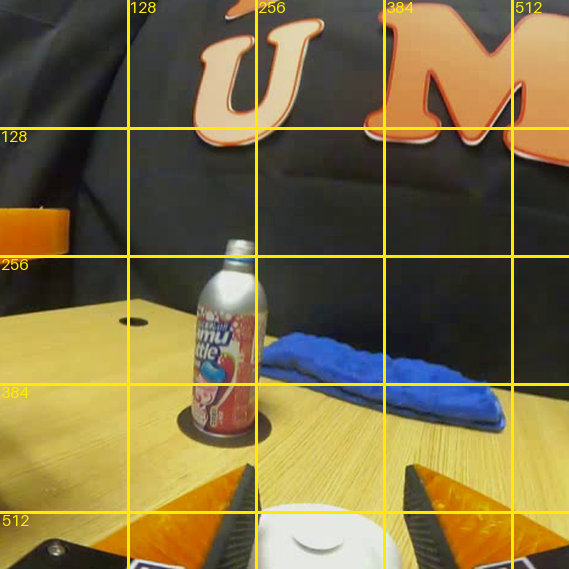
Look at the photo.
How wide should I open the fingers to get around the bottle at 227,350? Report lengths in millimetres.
61mm
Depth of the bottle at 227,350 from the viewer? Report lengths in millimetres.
329mm
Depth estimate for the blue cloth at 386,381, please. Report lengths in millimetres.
509mm
